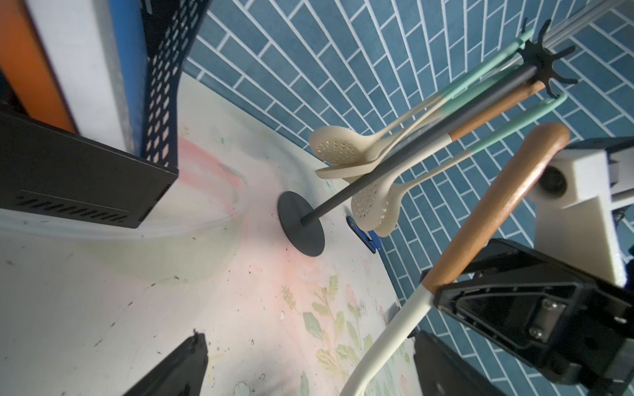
The remaining forward travel before the fingers are even with the rack at column 309, row 240 is 12.3 in.
